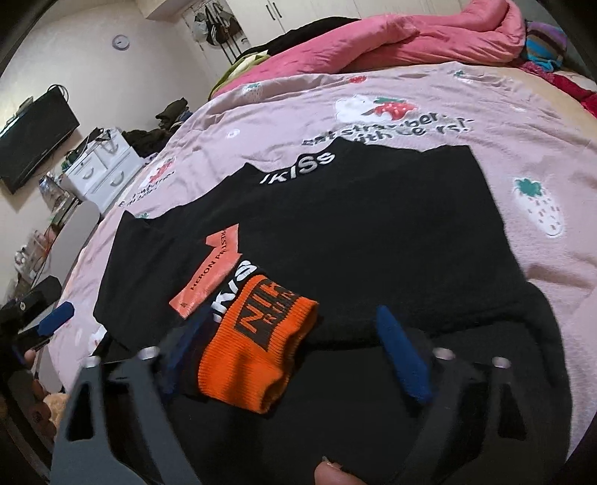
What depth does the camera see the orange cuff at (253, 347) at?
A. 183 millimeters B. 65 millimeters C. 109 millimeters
C
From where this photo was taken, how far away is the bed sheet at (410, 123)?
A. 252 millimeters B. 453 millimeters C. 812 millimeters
A
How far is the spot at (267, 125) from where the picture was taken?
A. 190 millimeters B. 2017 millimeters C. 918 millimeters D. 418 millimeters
D
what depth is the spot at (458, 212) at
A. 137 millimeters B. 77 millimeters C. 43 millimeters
A
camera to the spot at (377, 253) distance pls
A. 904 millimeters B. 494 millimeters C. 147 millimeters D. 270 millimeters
C
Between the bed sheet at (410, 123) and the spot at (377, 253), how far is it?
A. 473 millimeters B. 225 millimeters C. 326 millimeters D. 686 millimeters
B
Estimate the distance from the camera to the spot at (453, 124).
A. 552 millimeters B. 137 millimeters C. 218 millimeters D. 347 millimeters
C
